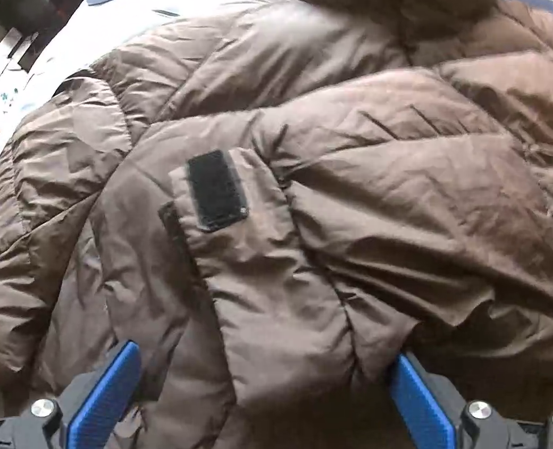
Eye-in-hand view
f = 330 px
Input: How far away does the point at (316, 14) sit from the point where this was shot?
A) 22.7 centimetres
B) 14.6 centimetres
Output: A
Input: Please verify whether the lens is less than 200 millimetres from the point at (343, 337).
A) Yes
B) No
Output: A
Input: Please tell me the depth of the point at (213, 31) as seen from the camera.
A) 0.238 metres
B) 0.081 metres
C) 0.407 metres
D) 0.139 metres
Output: A
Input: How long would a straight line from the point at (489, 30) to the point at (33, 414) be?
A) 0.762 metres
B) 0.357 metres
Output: B
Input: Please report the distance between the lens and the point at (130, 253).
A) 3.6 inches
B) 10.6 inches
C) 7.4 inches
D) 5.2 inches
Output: C
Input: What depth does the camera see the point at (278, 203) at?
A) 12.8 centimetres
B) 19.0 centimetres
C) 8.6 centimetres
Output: A
